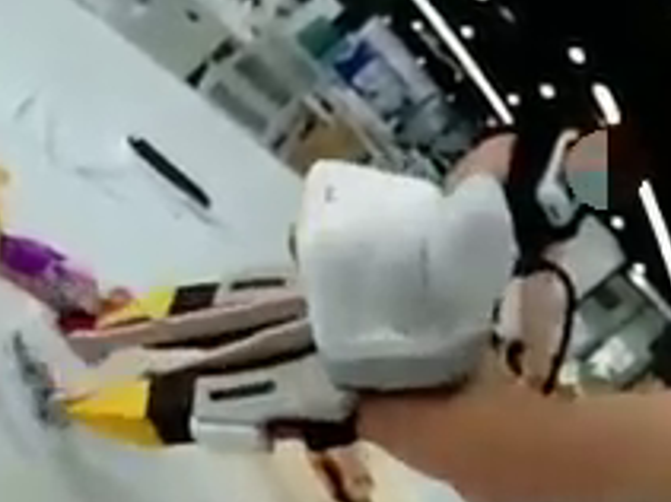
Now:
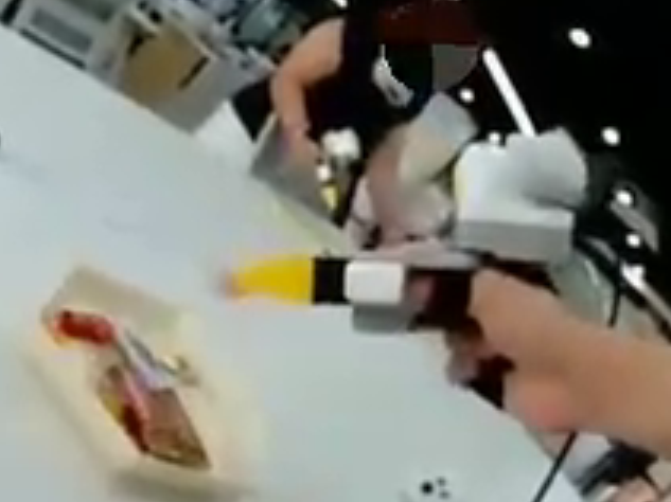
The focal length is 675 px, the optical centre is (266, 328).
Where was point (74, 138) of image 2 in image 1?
[267, 214]
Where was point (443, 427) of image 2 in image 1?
out of view
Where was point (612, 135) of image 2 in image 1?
out of view
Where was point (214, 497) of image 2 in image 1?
out of view
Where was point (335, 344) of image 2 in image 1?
hidden
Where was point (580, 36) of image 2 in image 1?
out of view
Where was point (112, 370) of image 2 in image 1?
hidden
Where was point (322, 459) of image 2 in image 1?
out of view
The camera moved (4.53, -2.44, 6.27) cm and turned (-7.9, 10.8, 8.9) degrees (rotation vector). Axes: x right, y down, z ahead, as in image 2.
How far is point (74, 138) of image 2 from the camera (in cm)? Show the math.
Match in image 1: (267, 214)
Lens distortion: too large to triangulate
Depth by eye ≈ 87.6 cm
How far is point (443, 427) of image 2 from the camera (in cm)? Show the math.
Match in image 1: out of view, so can't triangulate
Depth by eye ≈ 115.4 cm
